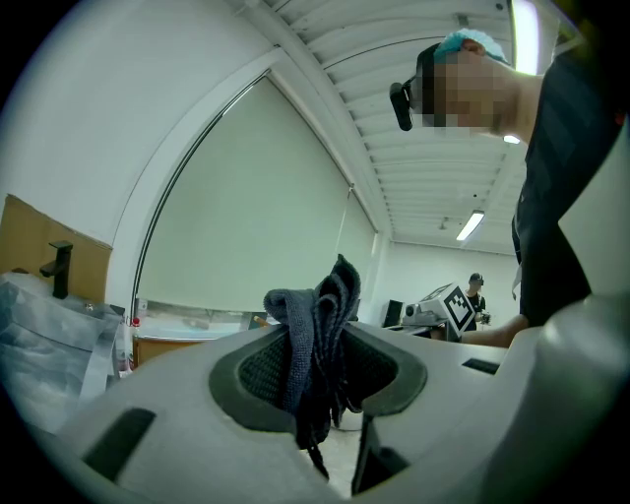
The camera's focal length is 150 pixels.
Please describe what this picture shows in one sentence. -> A wide-angle view from a gripper shows a dark, folded fabric item held between its jaws in a white room, with a person wearing a headset at the right and another person in the background.
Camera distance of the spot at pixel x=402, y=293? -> 3.16 m
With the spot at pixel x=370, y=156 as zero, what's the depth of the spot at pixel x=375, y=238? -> 1.53 m
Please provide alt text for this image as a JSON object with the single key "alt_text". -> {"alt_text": "Fisheye view of a gripper holding bunched dark fabric in a bright room, with a person leaning in from the right."}
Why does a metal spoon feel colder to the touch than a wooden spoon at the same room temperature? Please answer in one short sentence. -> Metal conducts heat away from the hand faster than wood does.
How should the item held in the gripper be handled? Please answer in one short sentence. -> It should be gripped firmly but gently, as the soft fabric deforms easily and its loose ends may snag.
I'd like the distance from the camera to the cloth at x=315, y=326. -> 0.09 m
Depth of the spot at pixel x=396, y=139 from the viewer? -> 1.49 m
